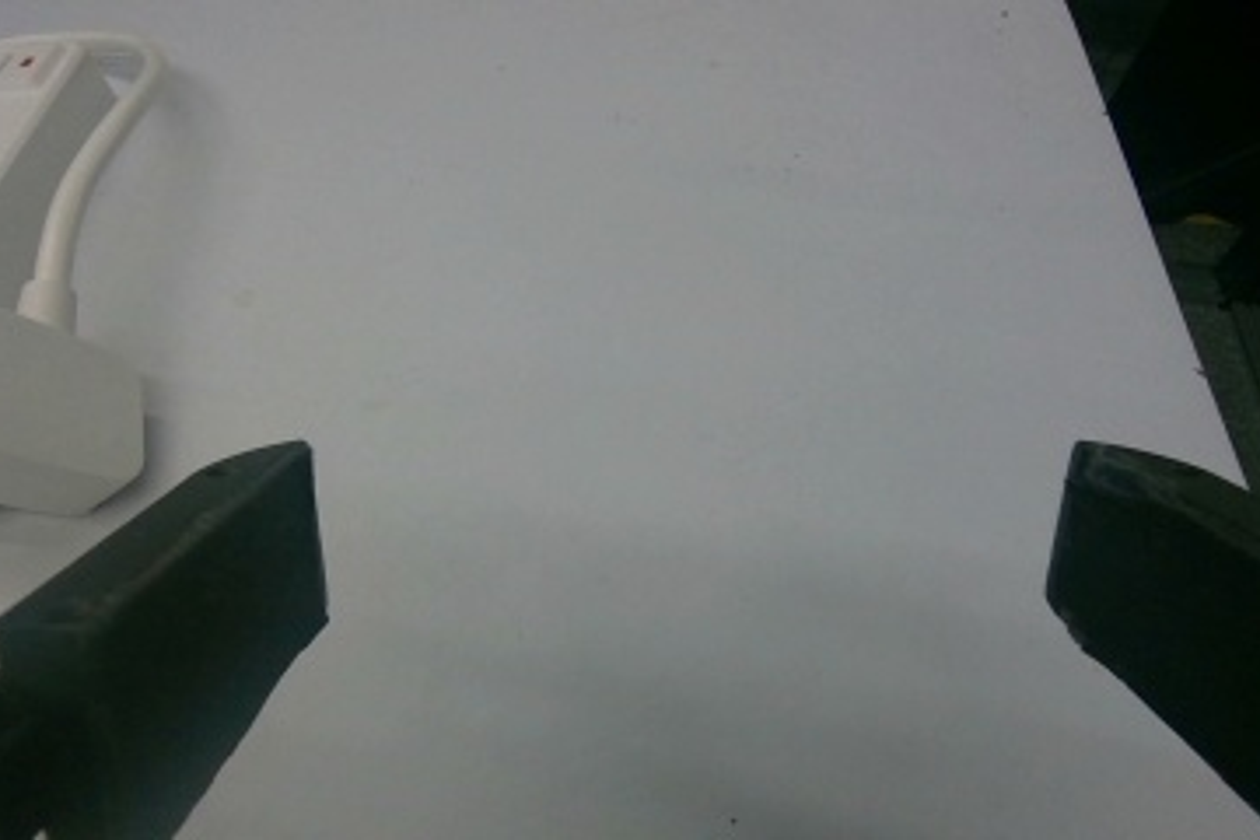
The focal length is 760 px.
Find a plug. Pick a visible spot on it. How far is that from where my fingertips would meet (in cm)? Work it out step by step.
Where the fingertips would meet: at (671, 463), depth ≈ 11.2 cm
Plug: at (26, 442), depth ≈ 14.4 cm
Forward = object depth − fingertip depth = 14.4 − 11.2 = 3.2 cm
Right of the fingertips ≈ -12.0 cm
Down from the fingertips ≈ -0.2 cm
Distance = √(forward² + right² + down²) = √(3.2² + (-12.0)² + (-0.2)²) = 12.4 cm
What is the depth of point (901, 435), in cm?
17.7
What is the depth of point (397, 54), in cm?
29.3
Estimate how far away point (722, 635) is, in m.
0.147
